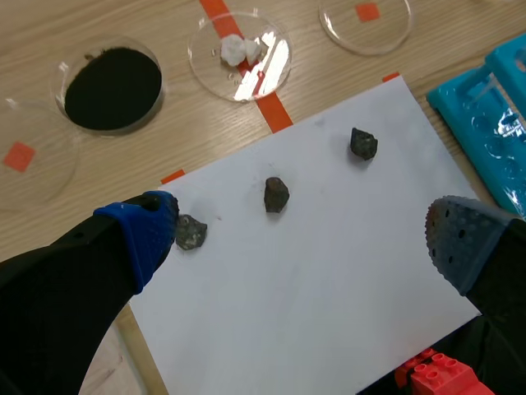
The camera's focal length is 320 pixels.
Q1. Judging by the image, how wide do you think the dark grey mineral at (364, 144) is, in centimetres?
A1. My estimate is 2.4 centimetres.

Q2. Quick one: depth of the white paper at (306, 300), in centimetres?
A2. I'd say 25.0 centimetres.

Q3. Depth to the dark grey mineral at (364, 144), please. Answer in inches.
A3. The dark grey mineral at (364, 144) sits about 10.3 inches away.

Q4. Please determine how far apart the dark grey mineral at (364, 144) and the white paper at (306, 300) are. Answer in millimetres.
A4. roughly 133 millimetres

